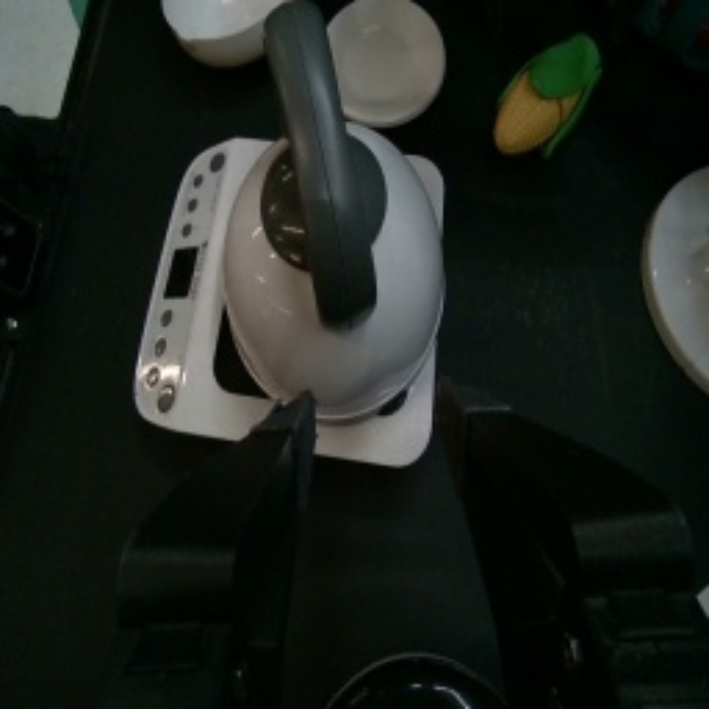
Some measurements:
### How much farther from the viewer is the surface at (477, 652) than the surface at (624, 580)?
That's about 17.9 cm.

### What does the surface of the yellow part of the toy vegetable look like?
It has a bumpy, grid-like pattern resembling kernels.

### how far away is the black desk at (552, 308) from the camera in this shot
Close to 28.9 cm.

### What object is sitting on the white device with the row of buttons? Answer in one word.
Kettle

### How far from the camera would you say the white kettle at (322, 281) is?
Close to 14.8 cm.

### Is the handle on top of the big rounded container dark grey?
Yes, it is.

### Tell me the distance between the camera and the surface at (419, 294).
The camera is 18.8 cm from the surface at (419, 294).

